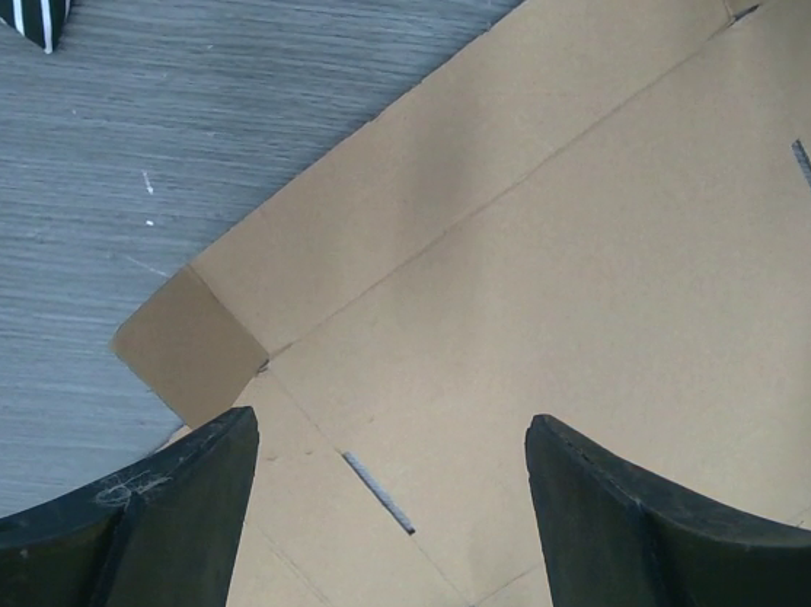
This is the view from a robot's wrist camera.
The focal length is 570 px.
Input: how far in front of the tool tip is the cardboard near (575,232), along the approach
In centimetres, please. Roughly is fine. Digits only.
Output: 13
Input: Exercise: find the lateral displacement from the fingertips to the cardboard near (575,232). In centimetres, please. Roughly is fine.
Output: right 9
